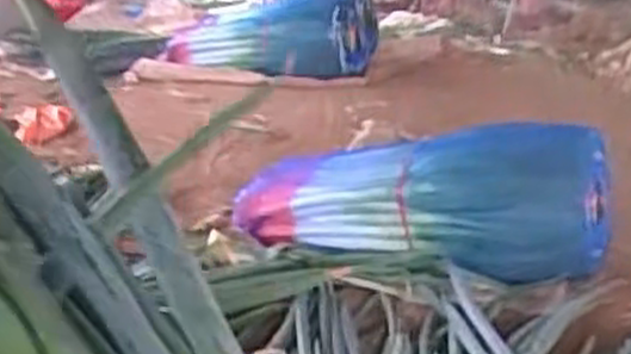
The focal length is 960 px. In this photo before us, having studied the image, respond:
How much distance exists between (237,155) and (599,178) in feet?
3.038

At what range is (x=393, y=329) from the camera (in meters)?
1.531

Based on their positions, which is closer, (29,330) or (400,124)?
(29,330)

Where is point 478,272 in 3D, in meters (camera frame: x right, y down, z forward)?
(0.279, 0.165, 1.673)

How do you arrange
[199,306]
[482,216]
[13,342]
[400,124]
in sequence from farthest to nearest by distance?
[400,124] → [482,216] → [199,306] → [13,342]

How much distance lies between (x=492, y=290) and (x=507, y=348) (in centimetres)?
27.1

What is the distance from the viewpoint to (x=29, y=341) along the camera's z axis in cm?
42.2

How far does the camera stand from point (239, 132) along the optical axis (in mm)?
2299

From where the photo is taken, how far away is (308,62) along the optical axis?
2.905 metres

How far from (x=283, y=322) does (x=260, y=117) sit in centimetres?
105.2

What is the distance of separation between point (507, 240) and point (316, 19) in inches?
50.85

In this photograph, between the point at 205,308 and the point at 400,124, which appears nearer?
the point at 205,308

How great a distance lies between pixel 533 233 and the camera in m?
1.636

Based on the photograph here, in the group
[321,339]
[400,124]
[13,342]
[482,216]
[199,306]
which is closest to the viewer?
[13,342]

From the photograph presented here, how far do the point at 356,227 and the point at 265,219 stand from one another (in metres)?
0.177

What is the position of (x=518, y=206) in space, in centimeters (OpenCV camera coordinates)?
(33.7, 5.1, 164.2)

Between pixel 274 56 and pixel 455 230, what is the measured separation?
135.7 centimetres

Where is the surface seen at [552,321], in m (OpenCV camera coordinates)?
(0.362, 0.222, 1.501)

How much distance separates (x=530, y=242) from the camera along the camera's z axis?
1.640m

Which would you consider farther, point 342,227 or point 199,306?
point 342,227

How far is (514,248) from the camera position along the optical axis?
1.648 metres

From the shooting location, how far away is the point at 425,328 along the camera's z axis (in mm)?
1522

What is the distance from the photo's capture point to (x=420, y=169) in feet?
5.654
